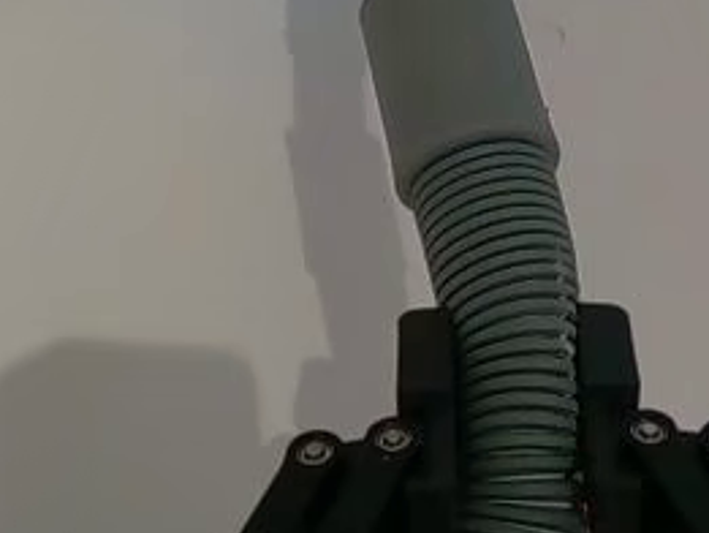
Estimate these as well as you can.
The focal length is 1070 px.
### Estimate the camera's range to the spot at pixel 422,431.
157 mm

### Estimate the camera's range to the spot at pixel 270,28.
318 mm

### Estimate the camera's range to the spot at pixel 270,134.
295 mm

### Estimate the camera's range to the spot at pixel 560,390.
159 mm

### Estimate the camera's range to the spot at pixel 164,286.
251 mm

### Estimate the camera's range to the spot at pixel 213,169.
278 mm

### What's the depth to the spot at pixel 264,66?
309 mm

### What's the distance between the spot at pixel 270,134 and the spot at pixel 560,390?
157 mm

